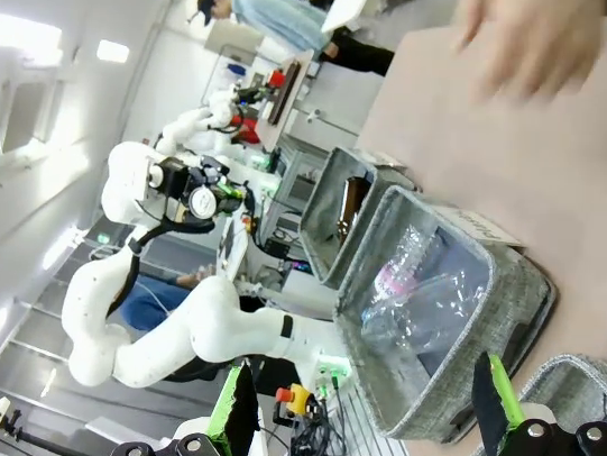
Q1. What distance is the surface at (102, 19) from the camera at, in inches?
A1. I'd estimate 123 inches.

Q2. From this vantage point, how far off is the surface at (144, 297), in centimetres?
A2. 242 centimetres from the camera.

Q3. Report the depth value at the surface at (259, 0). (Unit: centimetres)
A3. Maybe 210 centimetres.

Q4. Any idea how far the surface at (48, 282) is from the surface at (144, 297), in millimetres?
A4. I'd say 1982 millimetres.

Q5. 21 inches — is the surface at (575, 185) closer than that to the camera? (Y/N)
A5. Y

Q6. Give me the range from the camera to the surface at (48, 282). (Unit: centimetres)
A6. Around 360 centimetres.

